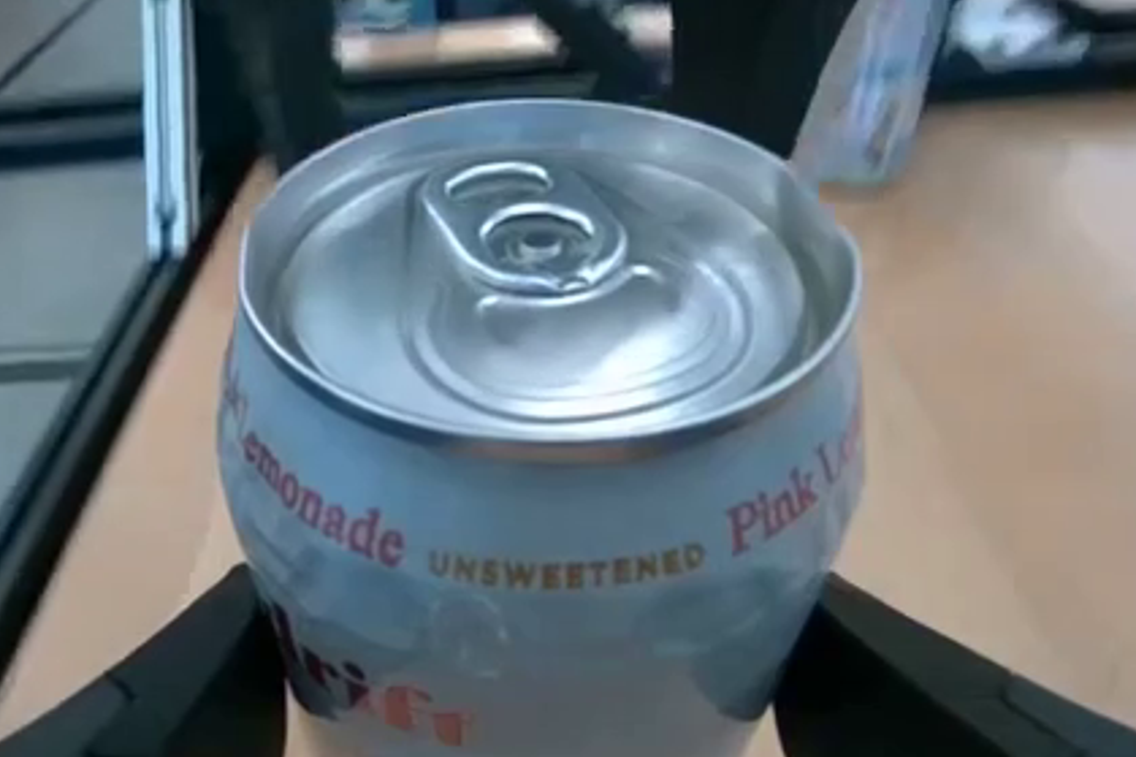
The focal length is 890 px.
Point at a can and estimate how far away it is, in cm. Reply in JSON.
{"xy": [543, 373], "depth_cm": 7.4}
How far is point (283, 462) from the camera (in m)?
0.077
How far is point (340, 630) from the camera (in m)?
0.080
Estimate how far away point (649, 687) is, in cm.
7.8
